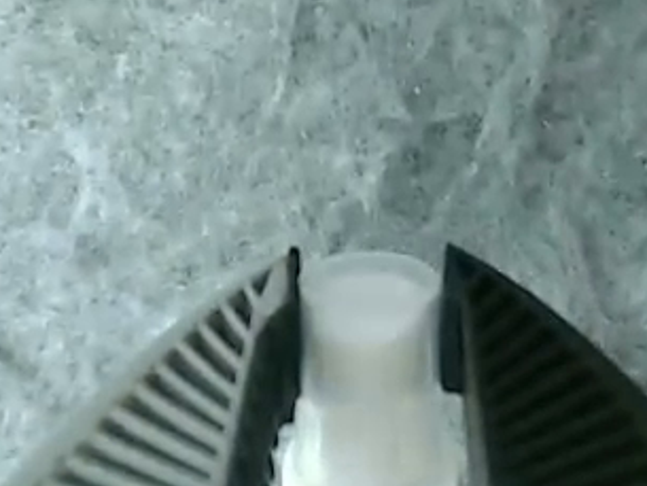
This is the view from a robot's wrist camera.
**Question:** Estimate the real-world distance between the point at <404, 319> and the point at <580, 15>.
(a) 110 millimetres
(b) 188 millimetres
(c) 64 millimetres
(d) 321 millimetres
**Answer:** c

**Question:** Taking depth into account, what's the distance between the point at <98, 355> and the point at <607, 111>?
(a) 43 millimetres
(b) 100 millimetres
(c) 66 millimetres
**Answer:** b

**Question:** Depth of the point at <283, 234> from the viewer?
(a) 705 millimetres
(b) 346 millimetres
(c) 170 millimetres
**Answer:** c

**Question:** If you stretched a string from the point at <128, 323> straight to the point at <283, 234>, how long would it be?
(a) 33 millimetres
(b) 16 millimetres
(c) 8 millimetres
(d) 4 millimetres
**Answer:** a

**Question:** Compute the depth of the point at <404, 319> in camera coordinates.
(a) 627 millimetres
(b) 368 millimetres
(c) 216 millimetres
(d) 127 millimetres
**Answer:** d

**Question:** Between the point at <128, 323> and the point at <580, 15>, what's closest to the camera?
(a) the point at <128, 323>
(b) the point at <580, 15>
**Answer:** b

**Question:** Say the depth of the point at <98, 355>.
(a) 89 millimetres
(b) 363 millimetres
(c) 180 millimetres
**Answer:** c

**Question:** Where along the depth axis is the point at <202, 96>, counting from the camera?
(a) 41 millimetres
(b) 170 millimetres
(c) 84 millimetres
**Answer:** b

